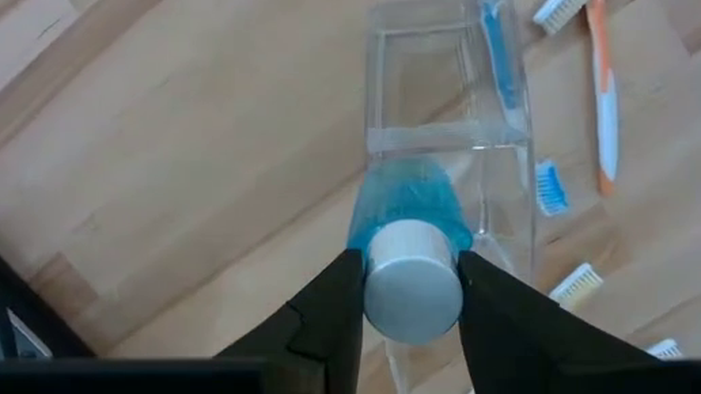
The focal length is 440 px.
[request] Determine whether the surface at (329, 338) is positioned at a distance of less than 3 cm from the camera.
[reply] no
[request] Find the distance between the surface at (132, 163) and the camera. In cm, please. Just the number.
[reply] 27.1
[request] distance the surface at (387, 254) and the surface at (143, 385)
In cm, please. Just the number.
[reply] 6.6
